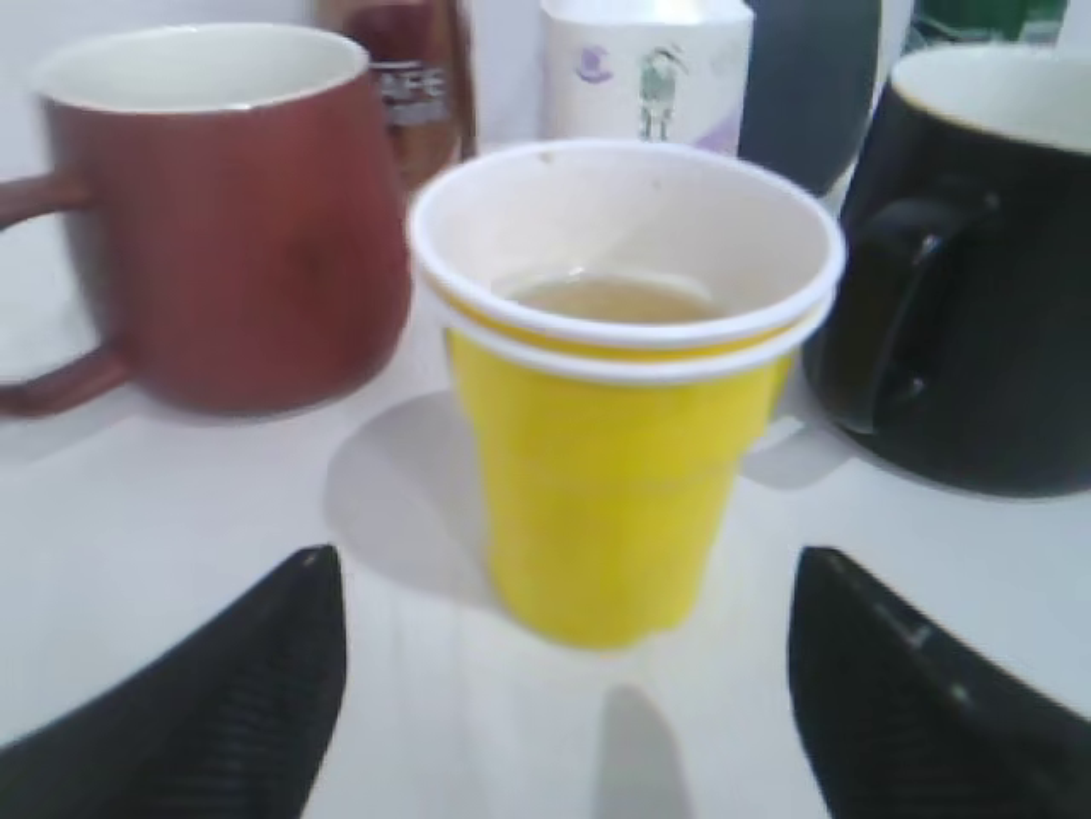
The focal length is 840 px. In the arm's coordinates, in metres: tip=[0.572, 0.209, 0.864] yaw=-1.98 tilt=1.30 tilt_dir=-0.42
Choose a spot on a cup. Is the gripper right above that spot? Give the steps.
Cup: at (616, 427)
Going straight down, the gripper lands at: (548, 786)
Error right in the image ≈ 0.007 m
Error up in the image ≈ 0.022 m
Image right, in the arm's axes = (cos(yaw), sin(yaw)) = (cos(-1.98), sin(-1.98)) = (-0.398, -0.917)
Image up, in the arm's axes = (-sin(yaw), cos(yaw)) = (0.917, -0.398)
Move = error right × image right + error up × image up = 0.007 × (-0.398, -0.917) + 0.022 × (0.917, -0.398) = (0.017, -0.015) m
Target = tip + move = (0.572, 0.209) + (0.017, -0.015) = (0.589, 0.194) m
Length of the move = √(0.017² + (-0.015)²) = 0.023 m
Lined up (within 0.02 m)? 0.023 ≥ 0.02, so no
